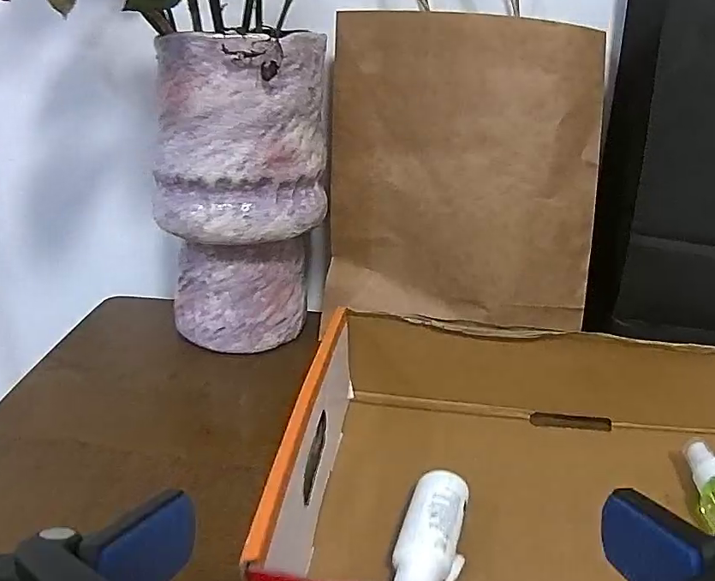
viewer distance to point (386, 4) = 48.5 cm
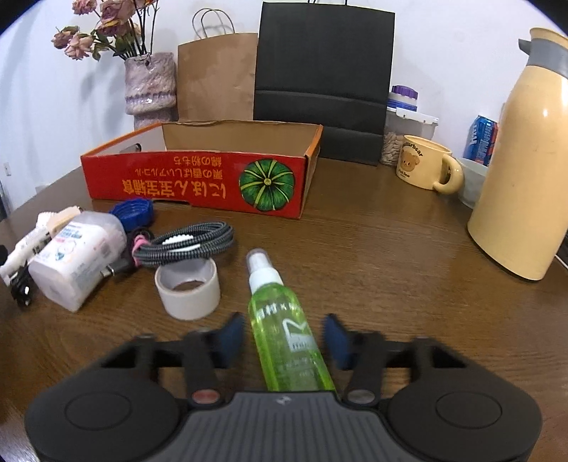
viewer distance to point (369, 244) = 25.7 cm
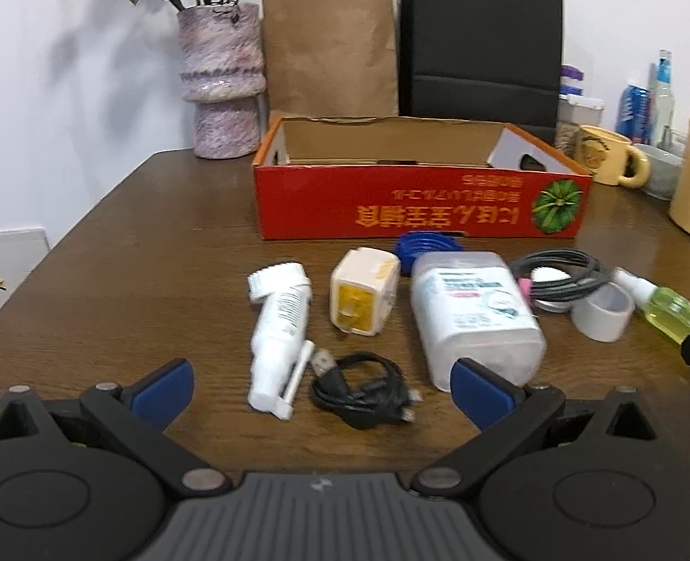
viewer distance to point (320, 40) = 53.7 cm
